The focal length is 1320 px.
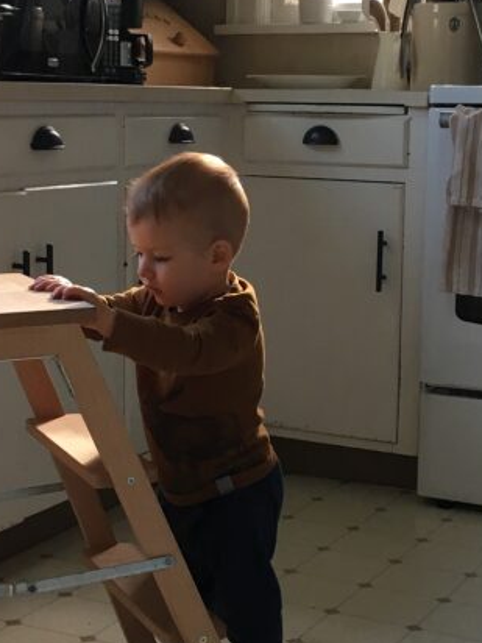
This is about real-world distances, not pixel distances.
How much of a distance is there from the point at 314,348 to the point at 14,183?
0.98m

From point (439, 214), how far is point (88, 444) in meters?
1.35

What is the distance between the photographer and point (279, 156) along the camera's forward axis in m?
3.11

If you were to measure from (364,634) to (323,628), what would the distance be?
73mm

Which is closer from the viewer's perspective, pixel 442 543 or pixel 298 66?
pixel 442 543

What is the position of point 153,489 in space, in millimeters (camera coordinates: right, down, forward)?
(-118, 226, 1793)

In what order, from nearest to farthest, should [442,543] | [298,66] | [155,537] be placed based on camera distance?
[155,537] → [442,543] → [298,66]

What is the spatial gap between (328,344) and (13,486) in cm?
92

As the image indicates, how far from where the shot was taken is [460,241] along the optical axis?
2.84 m

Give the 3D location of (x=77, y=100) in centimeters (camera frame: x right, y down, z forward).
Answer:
(-32, -43, 258)

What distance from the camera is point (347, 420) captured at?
10.2 feet

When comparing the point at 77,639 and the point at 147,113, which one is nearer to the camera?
the point at 77,639

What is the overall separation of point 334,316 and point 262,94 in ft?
1.82

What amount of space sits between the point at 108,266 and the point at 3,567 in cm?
63

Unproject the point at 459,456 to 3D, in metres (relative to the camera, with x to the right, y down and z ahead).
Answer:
(0.49, 0.30, 2.94)

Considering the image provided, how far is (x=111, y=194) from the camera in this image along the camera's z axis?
2.71 metres

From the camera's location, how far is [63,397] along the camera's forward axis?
2.57 meters

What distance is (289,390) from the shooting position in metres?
3.19

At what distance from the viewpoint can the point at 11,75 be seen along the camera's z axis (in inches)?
104

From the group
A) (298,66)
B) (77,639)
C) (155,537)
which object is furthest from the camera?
(298,66)

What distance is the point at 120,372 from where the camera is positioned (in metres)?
2.81

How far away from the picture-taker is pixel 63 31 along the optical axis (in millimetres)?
2783

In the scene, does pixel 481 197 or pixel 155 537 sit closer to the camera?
pixel 155 537
